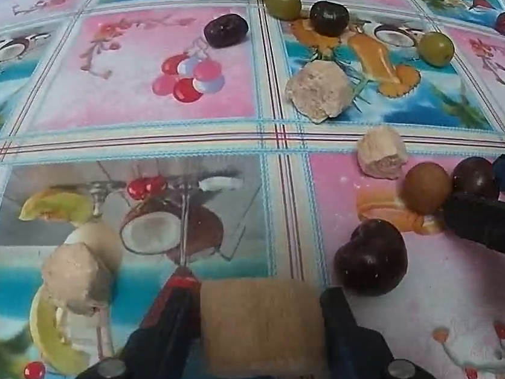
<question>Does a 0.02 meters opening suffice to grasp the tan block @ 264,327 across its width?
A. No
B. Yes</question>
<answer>A. No</answer>
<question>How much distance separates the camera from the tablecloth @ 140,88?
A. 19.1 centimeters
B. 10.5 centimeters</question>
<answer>A. 19.1 centimeters</answer>
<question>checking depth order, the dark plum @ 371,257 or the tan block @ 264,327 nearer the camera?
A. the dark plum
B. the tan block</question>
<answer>B. the tan block</answer>
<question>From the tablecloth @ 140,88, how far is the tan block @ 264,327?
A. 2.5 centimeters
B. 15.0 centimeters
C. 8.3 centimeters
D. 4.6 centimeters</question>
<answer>B. 15.0 centimeters</answer>
